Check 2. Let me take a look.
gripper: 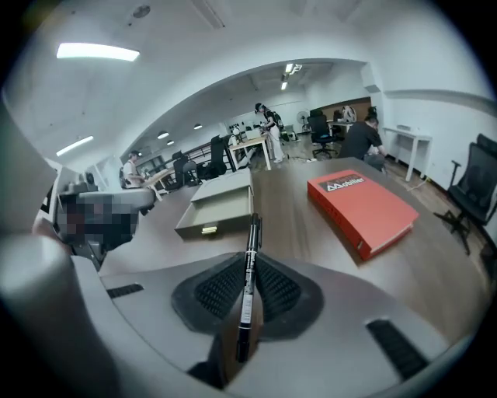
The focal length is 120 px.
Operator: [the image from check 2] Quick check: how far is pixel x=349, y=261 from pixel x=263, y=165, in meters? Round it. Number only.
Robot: 3.0
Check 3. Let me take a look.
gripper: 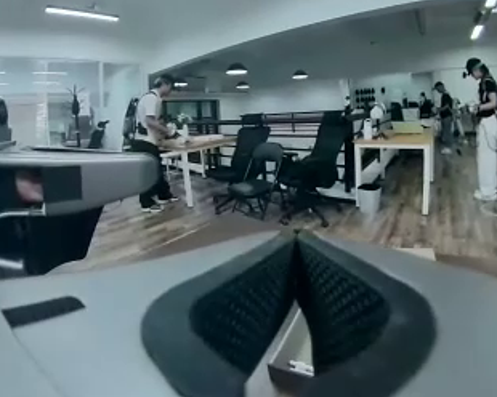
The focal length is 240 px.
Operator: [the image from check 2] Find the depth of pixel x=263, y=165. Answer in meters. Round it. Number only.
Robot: 3.0
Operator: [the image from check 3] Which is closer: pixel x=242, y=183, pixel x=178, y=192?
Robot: pixel x=242, y=183
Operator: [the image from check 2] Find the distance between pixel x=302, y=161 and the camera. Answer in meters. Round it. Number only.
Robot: 2.5
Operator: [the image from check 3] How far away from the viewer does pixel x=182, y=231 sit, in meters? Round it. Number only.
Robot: 2.5
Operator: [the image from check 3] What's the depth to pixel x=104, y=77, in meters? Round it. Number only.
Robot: 4.0
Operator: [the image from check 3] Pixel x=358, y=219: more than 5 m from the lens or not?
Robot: No.
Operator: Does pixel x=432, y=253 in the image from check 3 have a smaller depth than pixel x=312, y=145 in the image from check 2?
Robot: Yes.
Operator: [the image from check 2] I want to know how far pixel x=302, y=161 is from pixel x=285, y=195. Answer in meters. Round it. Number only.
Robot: 2.5
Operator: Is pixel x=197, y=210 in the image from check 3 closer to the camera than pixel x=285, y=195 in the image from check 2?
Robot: No.
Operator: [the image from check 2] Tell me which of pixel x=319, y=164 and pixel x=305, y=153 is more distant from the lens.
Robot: pixel x=305, y=153
